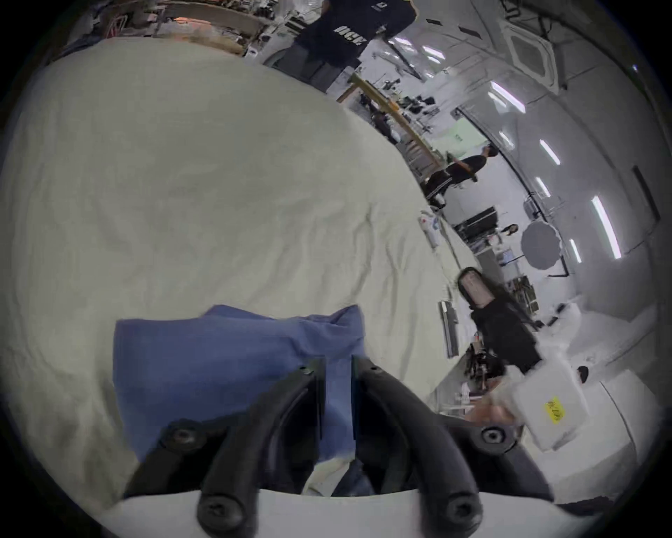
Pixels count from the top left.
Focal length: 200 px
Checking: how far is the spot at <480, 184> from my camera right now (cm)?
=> 373.4cm
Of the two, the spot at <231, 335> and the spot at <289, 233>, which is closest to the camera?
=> the spot at <231, 335>
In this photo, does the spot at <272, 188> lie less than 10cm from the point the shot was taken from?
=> no
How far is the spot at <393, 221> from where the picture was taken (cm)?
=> 48.9cm
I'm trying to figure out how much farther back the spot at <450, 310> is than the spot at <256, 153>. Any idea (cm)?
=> 27.5cm
